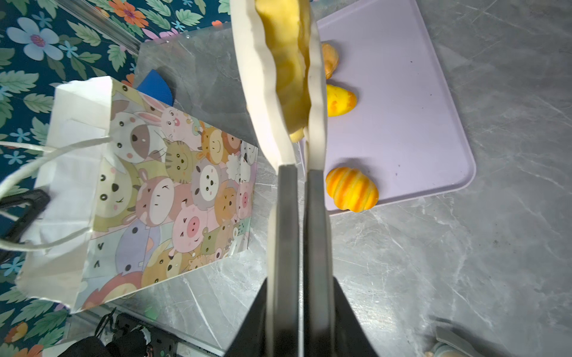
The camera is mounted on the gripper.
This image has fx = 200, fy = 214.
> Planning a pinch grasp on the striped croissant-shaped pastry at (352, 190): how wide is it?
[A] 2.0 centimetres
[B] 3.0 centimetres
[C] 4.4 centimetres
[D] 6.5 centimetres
D
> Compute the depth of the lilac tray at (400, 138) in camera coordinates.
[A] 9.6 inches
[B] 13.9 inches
B
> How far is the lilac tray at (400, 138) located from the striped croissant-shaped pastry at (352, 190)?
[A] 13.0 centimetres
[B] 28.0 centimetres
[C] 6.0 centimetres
A
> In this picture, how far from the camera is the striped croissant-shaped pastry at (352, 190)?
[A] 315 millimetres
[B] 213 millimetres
A
